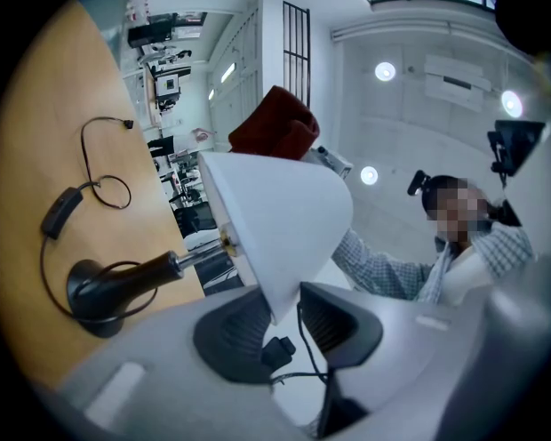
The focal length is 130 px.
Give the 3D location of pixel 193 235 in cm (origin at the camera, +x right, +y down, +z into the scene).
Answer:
(-170.8, 30.9, 253.2)

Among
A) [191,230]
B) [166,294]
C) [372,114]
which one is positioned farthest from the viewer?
[372,114]

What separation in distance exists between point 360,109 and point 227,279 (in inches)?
185.10

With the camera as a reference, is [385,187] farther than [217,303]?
Yes

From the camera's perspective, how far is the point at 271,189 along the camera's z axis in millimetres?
106

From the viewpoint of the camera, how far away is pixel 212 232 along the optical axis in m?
2.76

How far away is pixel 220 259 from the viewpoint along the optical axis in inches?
90.74

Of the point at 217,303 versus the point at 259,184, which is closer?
the point at 217,303

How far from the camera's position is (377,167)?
268.8 centimetres

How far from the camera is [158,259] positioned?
0.370 feet

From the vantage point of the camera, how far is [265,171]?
112mm

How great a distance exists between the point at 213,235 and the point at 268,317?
9.721ft

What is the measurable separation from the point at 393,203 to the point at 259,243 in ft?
12.87

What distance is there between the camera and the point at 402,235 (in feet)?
8.76

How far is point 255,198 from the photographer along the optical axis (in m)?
0.10

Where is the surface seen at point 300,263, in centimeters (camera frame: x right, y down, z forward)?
(2.0, 3.5, 10.4)

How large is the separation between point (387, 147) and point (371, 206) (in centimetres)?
161.4
